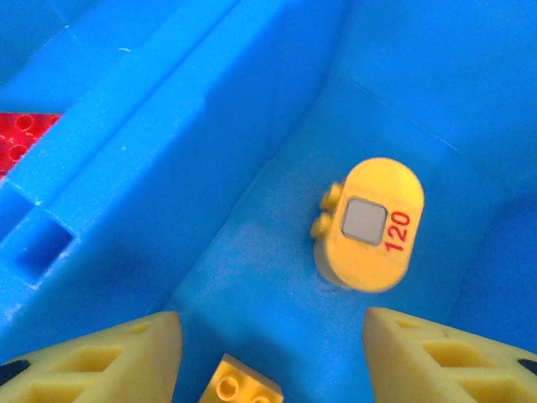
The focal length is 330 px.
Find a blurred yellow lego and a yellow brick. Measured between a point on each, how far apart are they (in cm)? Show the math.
Blurred yellow lego: pixel (369, 227), depth ≈ 14.7 cm
Yellow brick: pixel (243, 388), depth ≈ 13.9 cm
Gap in the image plane ≈ 8.8 cm
Depth gap = 14.7 − 13.9 = 0.8 cm
Distance = √(gap in the image plane² + depth gap²) = √(8.8² + 0.8²) = 8.8 cm
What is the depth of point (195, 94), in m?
0.074
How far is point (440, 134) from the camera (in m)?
0.194
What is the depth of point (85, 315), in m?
0.088
